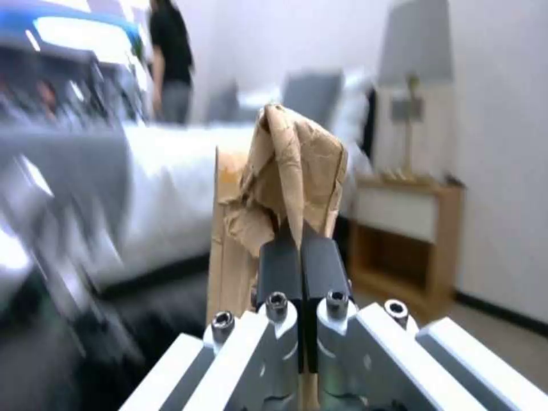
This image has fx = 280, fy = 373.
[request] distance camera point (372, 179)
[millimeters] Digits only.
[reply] 1328
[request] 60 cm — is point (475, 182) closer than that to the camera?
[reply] Nope.
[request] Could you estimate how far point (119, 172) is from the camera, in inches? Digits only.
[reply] 27.8
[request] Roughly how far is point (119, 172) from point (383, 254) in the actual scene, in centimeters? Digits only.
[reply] 138.8
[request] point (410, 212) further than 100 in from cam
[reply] Nope.
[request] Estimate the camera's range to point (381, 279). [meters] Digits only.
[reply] 1.394
